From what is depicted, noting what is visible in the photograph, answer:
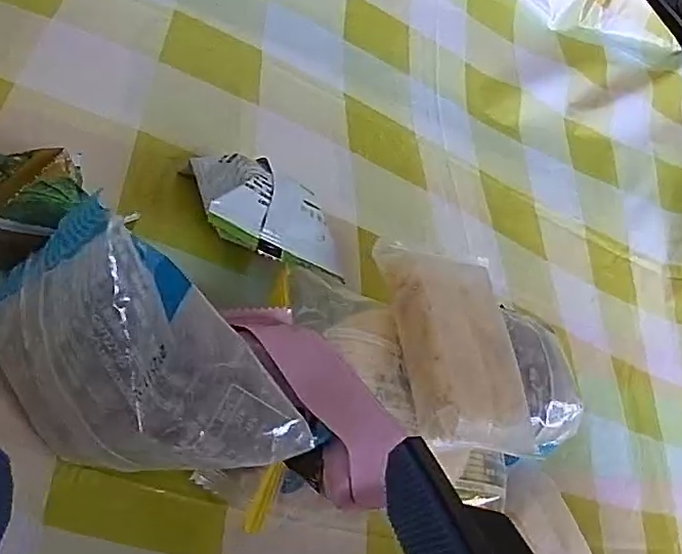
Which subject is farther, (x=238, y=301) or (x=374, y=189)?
(x=374, y=189)

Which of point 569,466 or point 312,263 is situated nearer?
point 312,263

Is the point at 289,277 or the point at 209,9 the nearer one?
the point at 289,277

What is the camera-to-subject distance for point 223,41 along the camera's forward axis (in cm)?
32.9

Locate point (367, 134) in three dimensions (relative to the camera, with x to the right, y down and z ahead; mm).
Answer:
(17, -82, 361)

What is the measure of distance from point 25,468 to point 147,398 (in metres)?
0.05

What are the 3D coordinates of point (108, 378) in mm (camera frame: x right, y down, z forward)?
(-52, 23, 134)

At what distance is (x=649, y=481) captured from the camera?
0.36m

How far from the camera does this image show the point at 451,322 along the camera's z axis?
208 millimetres

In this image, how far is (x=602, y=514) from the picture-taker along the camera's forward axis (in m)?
0.32

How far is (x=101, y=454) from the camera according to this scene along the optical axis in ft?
0.49

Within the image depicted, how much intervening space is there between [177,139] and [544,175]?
31.4cm

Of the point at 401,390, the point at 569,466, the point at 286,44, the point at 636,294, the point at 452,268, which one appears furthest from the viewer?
the point at 636,294

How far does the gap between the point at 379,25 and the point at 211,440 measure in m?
0.37

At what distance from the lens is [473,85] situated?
1.562 ft

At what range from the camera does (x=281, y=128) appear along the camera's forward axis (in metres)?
0.31

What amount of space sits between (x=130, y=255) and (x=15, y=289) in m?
0.05

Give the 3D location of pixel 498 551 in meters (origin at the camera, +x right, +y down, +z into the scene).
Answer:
(0.025, 0.039, 0.084)

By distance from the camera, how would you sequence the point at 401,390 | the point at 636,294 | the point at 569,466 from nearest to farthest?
the point at 401,390
the point at 569,466
the point at 636,294

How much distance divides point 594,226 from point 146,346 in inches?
16.79

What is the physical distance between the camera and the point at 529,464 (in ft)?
0.86

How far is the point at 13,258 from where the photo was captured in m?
0.17

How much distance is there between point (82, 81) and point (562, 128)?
0.41 metres
